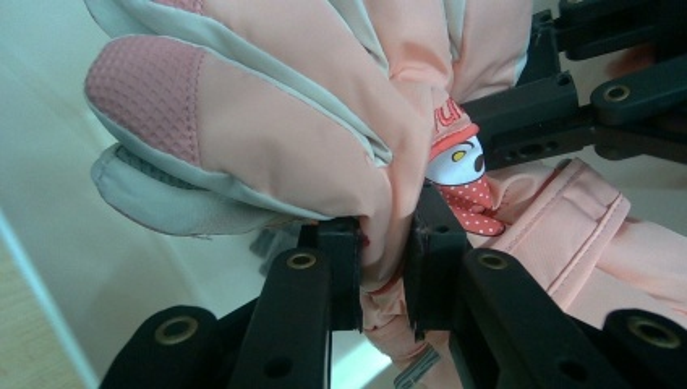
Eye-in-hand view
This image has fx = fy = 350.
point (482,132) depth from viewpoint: 3.5 inches
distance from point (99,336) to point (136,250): 1.9 inches
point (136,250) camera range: 7.8 inches
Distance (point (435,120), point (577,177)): 2.3 inches
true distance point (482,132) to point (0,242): 9.5 inches
